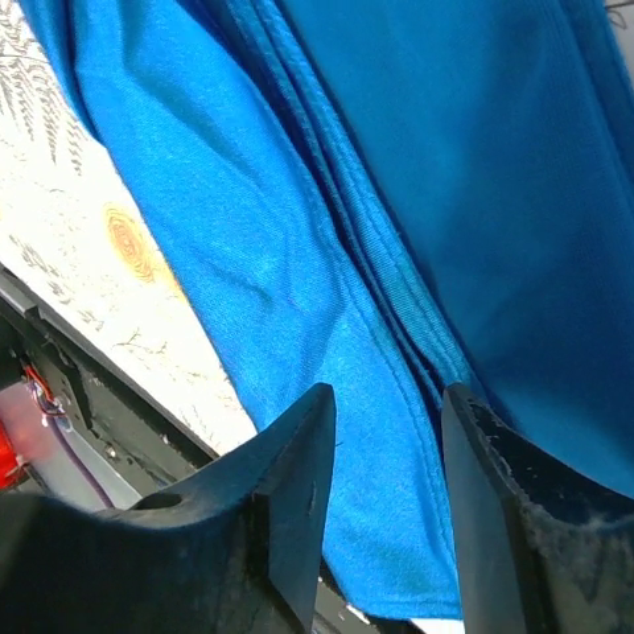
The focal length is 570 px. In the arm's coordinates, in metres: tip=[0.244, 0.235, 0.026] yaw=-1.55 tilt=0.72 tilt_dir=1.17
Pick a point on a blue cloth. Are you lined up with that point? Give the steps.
Blue cloth: at (383, 152)
Going straight down, the gripper lands at: (415, 371)
Error right in the image ≈ -0.014 m
Error up in the image ≈ 0.056 m
Image right, in the arm's axes = (cos(yaw), sin(yaw)) = (cos(-1.55), sin(-1.55)) = (0.021, -1.000)
Image up, in the arm's axes = (-sin(yaw), cos(yaw)) = (1.000, 0.021)
Move = error right × image right + error up × image up = -0.014 × (0.021, -1.000) + 0.056 × (1.000, 0.021) = (0.056, 0.015) m
New position = tip + move = (0.244, 0.235) + (0.056, 0.015) = (0.300, 0.250) m
Distance to move = √(0.056² + 0.015²) = 0.058 m
Lined up (within 0.02 m)? 0.058 ≥ 0.02, so no
